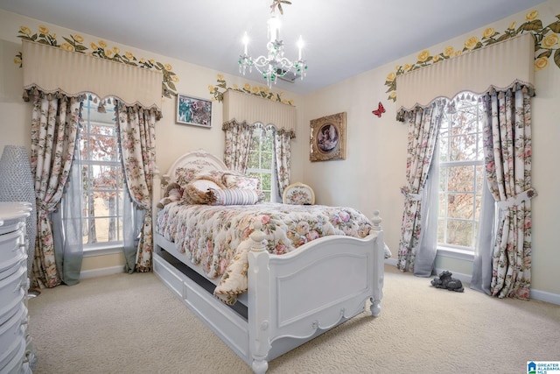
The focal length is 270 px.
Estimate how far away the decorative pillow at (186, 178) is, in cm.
313.7
